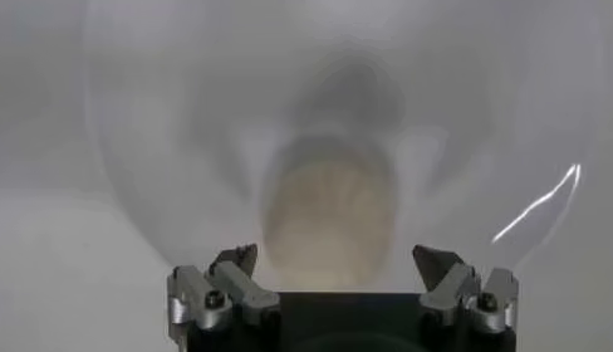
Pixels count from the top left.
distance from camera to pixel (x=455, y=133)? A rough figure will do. 27 centimeters.
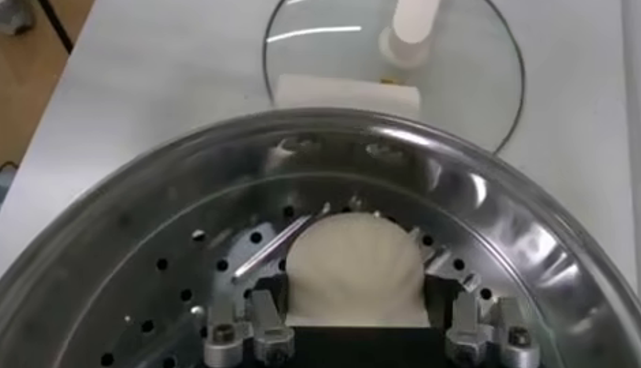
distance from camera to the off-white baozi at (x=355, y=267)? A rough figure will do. 23 centimeters.
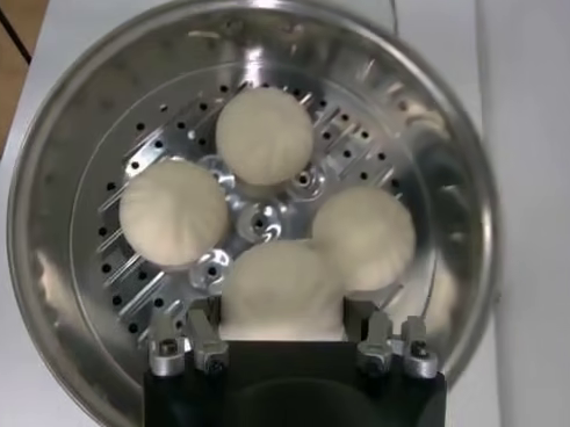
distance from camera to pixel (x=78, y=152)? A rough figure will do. 27 centimeters.
